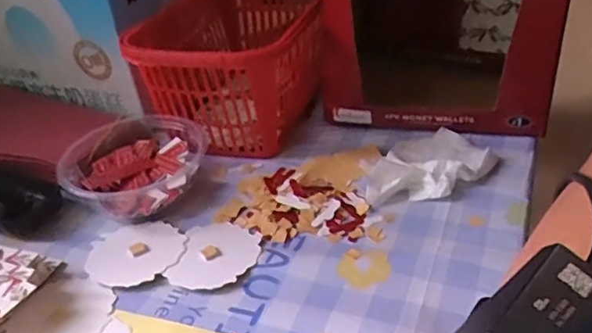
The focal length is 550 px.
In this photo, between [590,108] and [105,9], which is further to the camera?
[590,108]

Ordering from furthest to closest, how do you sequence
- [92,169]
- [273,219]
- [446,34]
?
[446,34]
[92,169]
[273,219]

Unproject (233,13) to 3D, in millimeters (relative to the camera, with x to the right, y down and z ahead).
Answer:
(-70, -172, 626)

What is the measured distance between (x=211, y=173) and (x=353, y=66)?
0.510ft

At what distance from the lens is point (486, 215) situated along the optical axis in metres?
0.41

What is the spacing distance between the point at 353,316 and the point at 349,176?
14.5cm

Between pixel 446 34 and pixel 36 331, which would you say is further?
pixel 446 34

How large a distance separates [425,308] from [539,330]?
0.570ft

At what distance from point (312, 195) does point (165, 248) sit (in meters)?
0.12

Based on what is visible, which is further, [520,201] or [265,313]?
[520,201]

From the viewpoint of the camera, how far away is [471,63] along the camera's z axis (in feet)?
1.98

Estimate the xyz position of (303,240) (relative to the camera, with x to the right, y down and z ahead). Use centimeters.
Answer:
(0.6, 5.4, 40.5)

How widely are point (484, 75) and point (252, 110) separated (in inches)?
11.42

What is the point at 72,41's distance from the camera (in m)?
0.53

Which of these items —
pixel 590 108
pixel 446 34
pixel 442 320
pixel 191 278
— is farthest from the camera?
pixel 590 108

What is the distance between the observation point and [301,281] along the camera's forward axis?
1.220ft

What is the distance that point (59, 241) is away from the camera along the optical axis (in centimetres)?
43.5

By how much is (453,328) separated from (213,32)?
41.3cm

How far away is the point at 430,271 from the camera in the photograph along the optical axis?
364 mm

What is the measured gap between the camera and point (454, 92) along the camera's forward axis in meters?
0.67

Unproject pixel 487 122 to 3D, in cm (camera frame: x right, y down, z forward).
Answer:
(17.1, -3.9, 48.8)

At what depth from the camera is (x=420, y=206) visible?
0.42 meters

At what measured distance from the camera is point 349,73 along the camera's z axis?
48.4 centimetres
